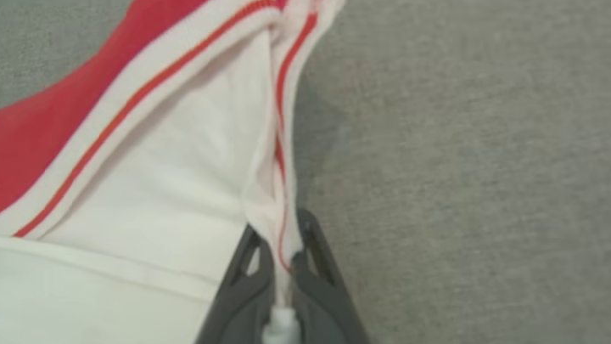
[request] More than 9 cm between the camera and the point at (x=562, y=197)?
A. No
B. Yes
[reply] B
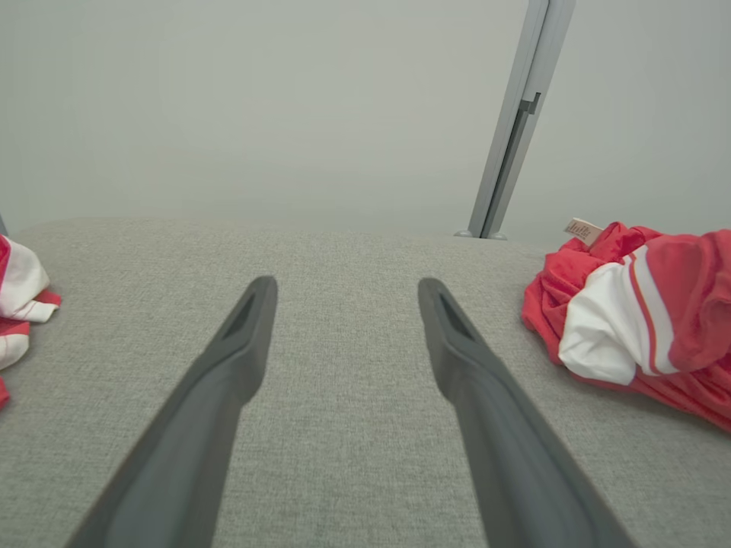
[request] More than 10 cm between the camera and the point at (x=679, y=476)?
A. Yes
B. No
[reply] A
